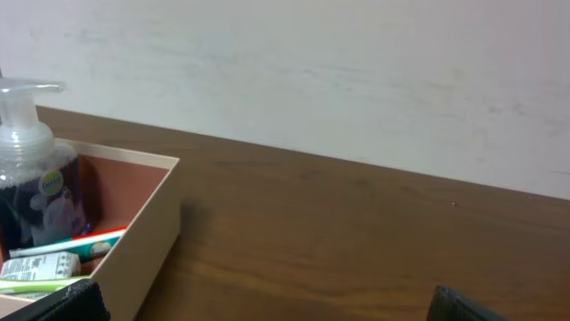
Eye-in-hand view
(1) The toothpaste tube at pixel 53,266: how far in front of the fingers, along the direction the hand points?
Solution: 0.151 m from the fingertips.
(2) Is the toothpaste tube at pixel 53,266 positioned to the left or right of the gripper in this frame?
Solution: Left, that's it.
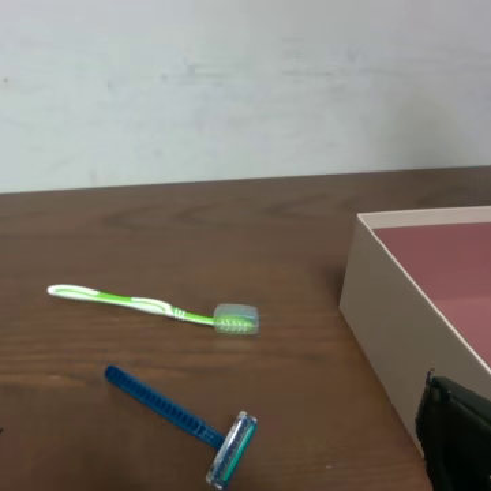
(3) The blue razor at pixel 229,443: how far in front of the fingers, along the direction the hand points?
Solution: 0.111 m from the fingertips.
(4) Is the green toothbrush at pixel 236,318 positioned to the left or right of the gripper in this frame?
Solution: Right, that's it.
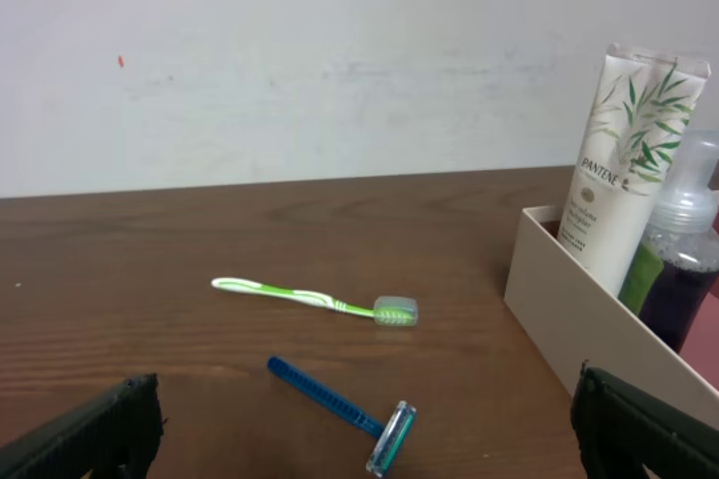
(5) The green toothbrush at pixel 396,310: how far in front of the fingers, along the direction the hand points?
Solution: 0.223 m from the fingertips.
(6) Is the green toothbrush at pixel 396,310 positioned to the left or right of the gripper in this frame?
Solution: Right, that's it.
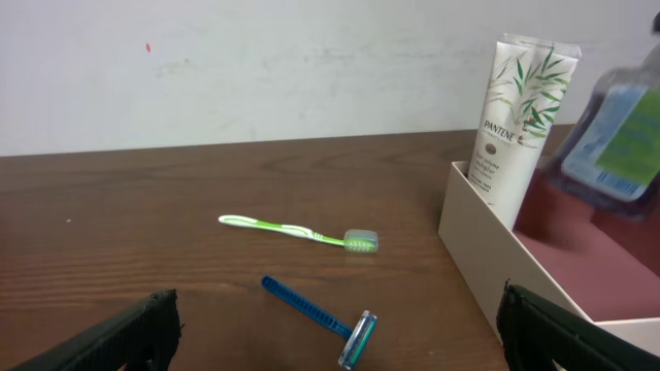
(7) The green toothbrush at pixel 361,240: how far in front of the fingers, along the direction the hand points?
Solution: 0.223 m from the fingertips.
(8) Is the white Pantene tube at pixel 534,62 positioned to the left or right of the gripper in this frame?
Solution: Right, that's it.
